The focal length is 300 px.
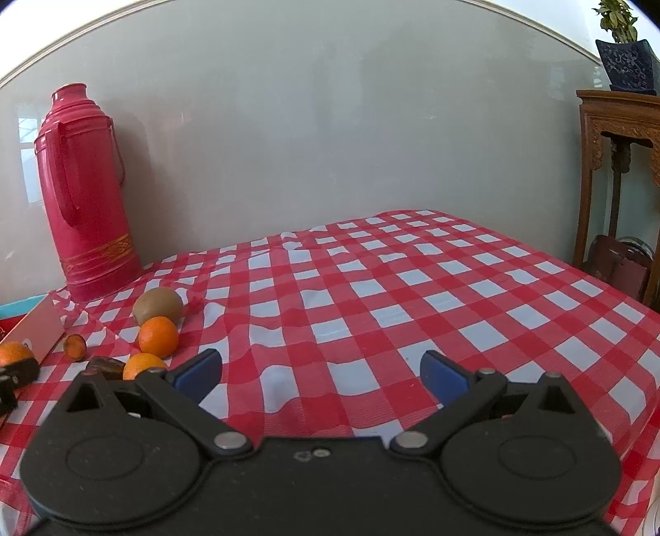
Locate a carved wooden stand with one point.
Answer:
(619, 165)

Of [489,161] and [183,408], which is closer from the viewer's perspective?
[183,408]

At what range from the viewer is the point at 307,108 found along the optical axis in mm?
506

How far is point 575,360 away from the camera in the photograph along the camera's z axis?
16.4 cm

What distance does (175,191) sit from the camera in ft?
1.665

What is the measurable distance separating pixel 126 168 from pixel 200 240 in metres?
0.211

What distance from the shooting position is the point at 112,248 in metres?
0.401

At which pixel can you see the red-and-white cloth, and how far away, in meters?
(413,288), 0.309 meters

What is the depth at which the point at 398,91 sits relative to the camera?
0.524 m

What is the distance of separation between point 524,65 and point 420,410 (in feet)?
2.920

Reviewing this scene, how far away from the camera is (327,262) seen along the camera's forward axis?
0.406m

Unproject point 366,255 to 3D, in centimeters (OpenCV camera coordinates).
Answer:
(6.0, -3.3, 41.1)

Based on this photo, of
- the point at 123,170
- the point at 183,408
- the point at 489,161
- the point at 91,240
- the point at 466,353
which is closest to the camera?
the point at 183,408

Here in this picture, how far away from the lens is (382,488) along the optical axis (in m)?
0.044

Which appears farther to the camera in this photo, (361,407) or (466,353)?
(466,353)

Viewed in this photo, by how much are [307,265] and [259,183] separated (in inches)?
9.15

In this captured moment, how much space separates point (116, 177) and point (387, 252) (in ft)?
1.474

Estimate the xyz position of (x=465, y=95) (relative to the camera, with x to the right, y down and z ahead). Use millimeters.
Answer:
(325, -417, 548)

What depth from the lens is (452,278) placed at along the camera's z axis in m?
0.316
